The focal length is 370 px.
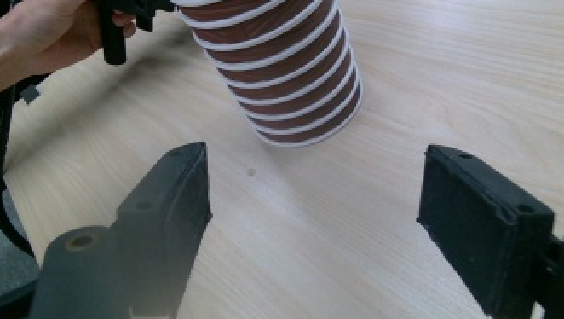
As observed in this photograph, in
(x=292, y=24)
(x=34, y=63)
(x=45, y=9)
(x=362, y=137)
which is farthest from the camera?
(x=34, y=63)

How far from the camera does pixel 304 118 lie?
23.4 centimetres

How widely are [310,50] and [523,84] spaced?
131 mm

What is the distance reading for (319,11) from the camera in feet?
0.638

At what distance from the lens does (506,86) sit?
0.727 ft

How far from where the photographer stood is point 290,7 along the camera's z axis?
0.597 feet

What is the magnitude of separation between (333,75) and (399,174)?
0.231ft

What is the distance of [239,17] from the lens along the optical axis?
178 millimetres

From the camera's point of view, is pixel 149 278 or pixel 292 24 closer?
pixel 149 278

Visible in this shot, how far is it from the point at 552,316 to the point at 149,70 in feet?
1.330

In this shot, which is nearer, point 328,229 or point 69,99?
point 328,229

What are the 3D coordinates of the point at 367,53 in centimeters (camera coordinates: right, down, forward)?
(6.7, -8.3, 28.6)

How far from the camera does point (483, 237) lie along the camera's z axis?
7.8 cm

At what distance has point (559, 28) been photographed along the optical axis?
0.763 ft

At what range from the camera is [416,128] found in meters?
0.228

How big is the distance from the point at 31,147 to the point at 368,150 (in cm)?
36.1

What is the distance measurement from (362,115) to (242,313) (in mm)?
144

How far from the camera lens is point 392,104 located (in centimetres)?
24.6

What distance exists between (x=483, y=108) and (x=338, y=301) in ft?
0.461

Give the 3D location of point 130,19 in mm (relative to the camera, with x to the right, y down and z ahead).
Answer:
(-153, -141, 368)

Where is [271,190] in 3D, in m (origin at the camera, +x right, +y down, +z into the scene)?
(-0.007, 0.020, 0.241)

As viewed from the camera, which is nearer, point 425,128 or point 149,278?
point 149,278

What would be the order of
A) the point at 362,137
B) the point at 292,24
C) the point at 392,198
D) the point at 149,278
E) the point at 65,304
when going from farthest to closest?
the point at 362,137 → the point at 392,198 → the point at 292,24 → the point at 149,278 → the point at 65,304
